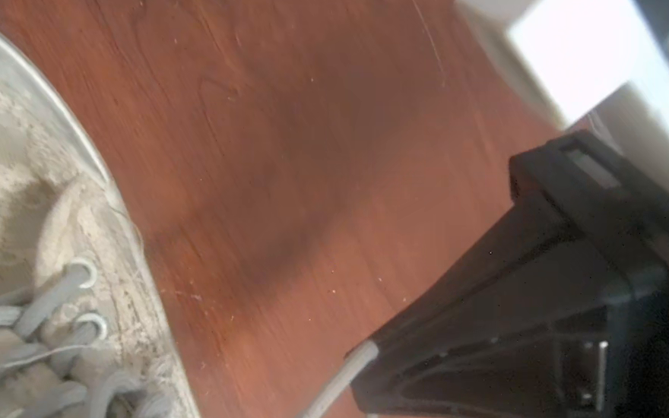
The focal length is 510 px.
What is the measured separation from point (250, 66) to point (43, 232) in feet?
0.518

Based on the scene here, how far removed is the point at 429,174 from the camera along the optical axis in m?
0.355

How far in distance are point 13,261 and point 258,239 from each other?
12.2 centimetres

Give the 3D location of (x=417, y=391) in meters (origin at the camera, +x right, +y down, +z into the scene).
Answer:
(0.025, 0.053, 0.156)

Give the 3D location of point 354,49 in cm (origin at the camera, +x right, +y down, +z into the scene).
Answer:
(1.1, -9.2, 33.2)

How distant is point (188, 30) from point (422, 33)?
201mm

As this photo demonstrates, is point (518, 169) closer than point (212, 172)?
Yes

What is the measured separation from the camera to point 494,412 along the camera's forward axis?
0.154 m

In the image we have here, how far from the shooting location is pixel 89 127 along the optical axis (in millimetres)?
201

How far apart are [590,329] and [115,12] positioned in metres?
0.214

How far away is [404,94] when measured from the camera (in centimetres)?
35.7

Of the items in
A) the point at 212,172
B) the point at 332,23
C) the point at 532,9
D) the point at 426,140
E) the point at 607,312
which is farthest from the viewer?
the point at 426,140

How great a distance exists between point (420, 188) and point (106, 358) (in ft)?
0.806

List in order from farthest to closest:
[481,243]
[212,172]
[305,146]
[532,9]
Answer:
[305,146] > [212,172] > [481,243] > [532,9]

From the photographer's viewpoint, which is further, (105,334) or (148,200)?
(148,200)

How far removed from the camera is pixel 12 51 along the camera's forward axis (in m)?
0.149

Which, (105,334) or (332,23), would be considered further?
(332,23)

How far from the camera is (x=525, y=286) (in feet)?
0.480

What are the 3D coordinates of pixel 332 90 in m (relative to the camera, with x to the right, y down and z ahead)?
(-0.003, -0.063, 0.308)

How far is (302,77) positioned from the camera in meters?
0.293

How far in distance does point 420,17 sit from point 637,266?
11.85 inches

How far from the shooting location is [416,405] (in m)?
0.158

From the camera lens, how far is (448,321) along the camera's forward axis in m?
0.152
